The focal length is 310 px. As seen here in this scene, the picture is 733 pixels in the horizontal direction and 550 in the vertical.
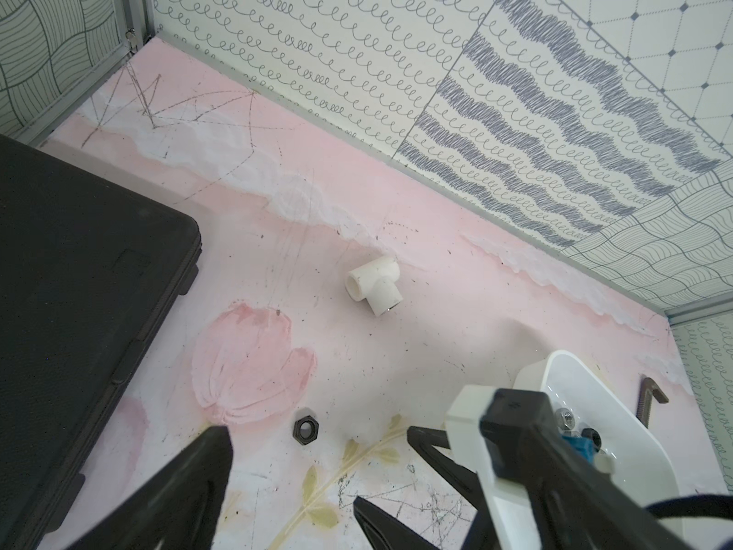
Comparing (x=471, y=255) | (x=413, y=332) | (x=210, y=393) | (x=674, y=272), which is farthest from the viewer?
(x=674, y=272)

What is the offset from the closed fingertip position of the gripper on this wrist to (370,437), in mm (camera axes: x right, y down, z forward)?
(1, 104, 217)

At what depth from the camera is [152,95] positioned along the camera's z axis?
1.195 feet

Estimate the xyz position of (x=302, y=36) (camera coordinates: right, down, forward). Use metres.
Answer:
(-0.084, -0.295, 0.403)

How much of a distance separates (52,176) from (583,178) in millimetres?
643

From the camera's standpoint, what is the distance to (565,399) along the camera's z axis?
43.0cm

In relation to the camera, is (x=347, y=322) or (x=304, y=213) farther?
(x=304, y=213)

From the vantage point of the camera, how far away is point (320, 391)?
1.020 ft

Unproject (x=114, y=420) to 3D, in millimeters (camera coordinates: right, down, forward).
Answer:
(-189, 103, 241)

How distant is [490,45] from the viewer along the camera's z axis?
366mm

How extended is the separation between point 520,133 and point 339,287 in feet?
1.129

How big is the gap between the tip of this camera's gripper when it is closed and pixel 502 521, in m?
0.090

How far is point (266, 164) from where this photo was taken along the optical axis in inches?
15.55

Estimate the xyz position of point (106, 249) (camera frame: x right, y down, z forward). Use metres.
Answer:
(-0.187, -0.017, 0.228)

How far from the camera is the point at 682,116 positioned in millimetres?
387

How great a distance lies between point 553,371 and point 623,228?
1.103 feet

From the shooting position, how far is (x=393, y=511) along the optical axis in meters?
0.294

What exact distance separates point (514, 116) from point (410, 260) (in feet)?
0.799

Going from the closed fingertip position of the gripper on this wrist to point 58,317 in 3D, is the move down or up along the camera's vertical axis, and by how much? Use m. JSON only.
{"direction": "up", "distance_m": 0.023}

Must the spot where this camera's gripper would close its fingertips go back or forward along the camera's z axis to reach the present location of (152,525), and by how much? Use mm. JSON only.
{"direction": "back", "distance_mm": 31}

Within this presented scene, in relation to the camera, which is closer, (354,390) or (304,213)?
(354,390)

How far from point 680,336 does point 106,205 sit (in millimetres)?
1087

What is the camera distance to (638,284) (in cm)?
66.5

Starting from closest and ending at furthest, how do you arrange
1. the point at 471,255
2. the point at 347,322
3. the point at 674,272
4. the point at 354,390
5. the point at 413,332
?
1. the point at 354,390
2. the point at 347,322
3. the point at 413,332
4. the point at 471,255
5. the point at 674,272

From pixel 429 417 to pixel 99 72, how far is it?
1.859 ft

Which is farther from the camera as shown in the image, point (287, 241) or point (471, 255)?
point (471, 255)

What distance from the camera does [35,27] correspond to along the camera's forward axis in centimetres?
31.0
